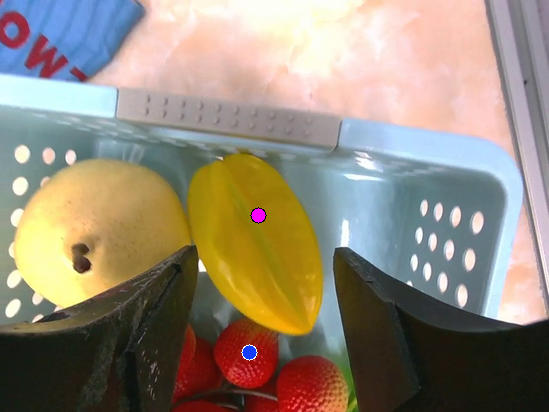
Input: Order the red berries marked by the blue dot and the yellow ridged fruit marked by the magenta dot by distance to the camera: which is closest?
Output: The yellow ridged fruit
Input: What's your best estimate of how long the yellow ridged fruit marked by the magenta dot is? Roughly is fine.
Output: Around 85 mm
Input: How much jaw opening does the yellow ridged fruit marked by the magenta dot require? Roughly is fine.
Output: Around 51 mm
